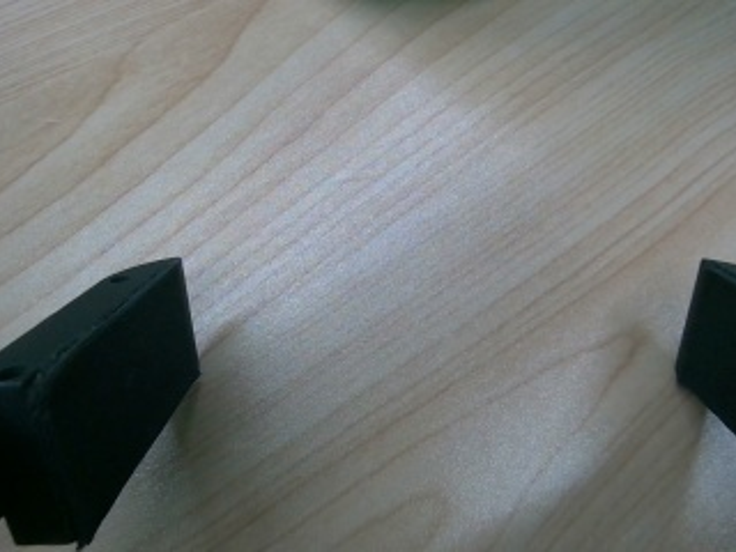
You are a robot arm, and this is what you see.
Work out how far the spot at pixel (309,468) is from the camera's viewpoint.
4 in.
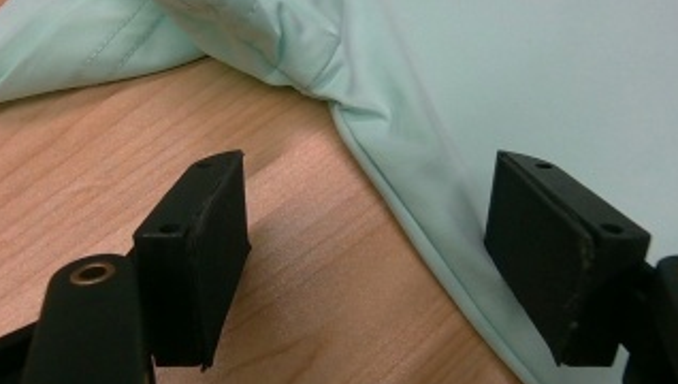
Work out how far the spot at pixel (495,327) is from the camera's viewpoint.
4 in.
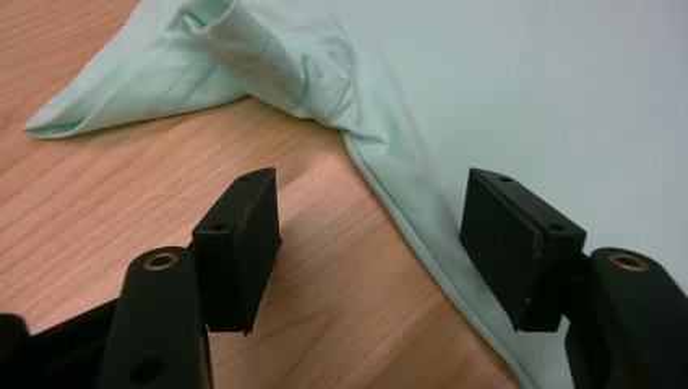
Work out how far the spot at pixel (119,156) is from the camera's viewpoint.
5 in.
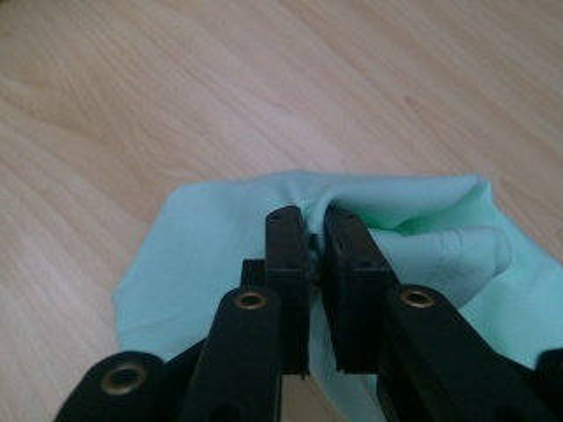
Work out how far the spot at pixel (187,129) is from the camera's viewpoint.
9 in.
